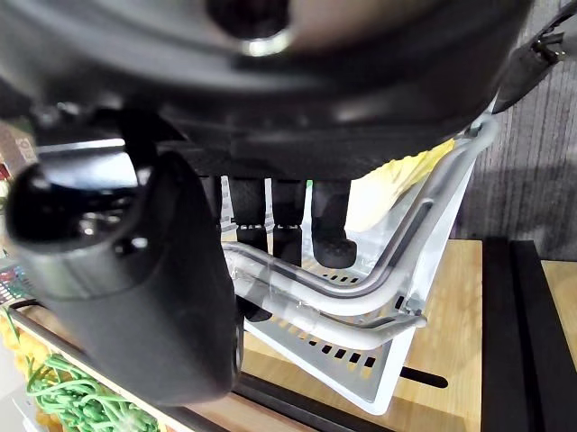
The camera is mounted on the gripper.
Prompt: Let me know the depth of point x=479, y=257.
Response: Close to 21.5 inches.

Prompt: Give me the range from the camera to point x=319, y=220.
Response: It's roughly 5.1 inches from the lens.

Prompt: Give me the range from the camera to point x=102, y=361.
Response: That's 2.2 inches.

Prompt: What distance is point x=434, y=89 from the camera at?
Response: Point x=434, y=89 sits about 1.9 inches away.

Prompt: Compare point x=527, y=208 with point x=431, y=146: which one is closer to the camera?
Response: Point x=431, y=146 is closer.

